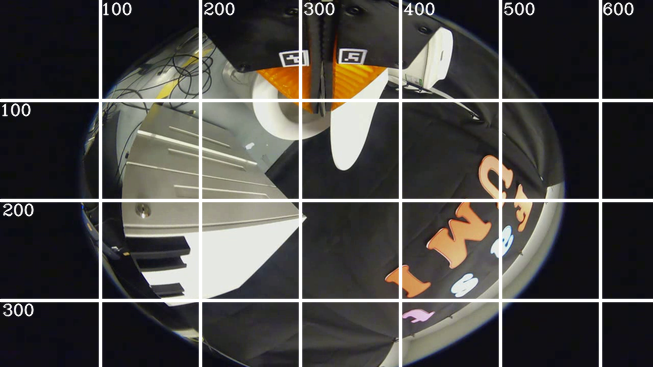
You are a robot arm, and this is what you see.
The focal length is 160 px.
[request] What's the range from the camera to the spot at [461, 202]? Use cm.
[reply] 73.6
